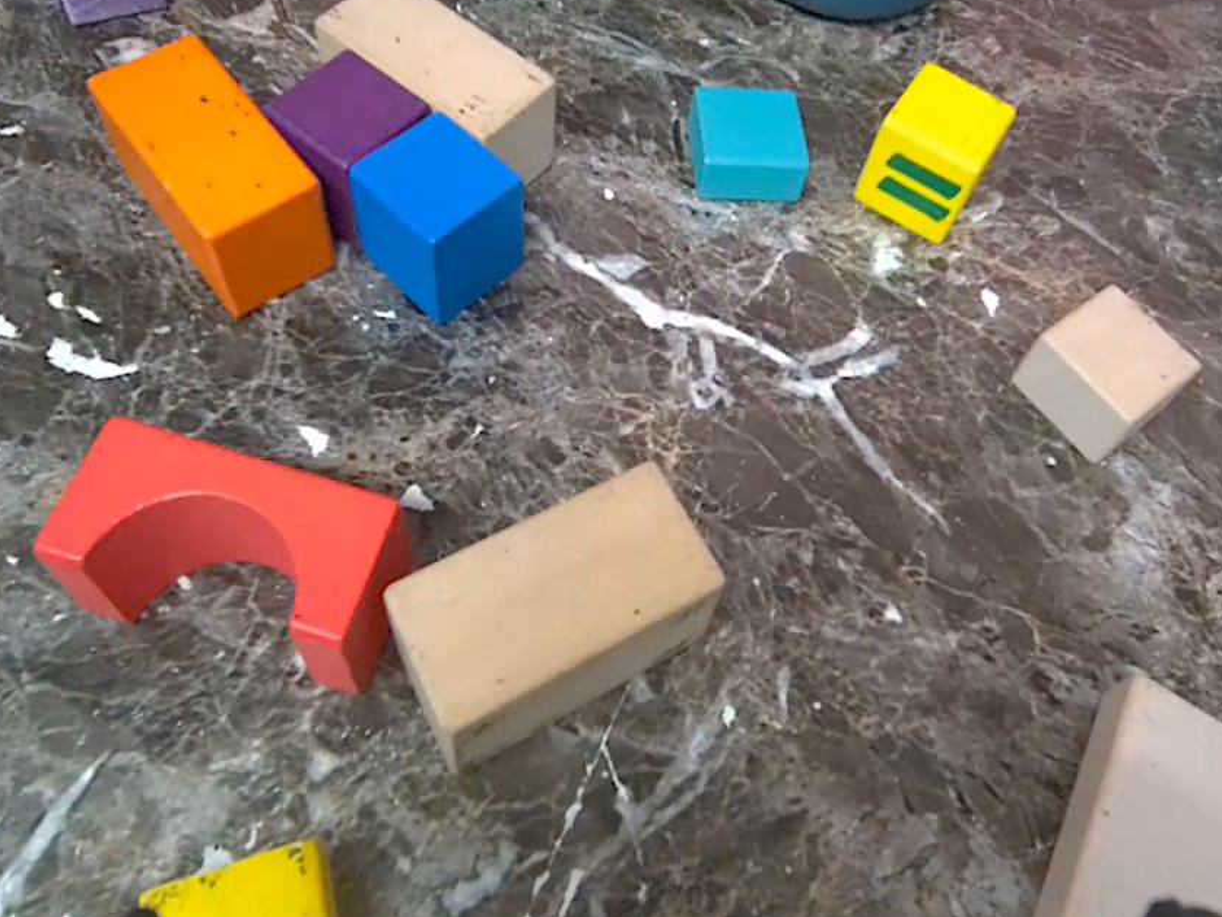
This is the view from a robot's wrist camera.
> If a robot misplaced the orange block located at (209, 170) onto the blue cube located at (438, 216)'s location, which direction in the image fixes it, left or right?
left
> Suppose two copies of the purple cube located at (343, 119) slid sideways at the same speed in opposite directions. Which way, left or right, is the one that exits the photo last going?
right
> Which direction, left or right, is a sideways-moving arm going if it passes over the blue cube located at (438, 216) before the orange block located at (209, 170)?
left
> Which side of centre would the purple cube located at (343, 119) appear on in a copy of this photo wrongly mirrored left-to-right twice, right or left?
left
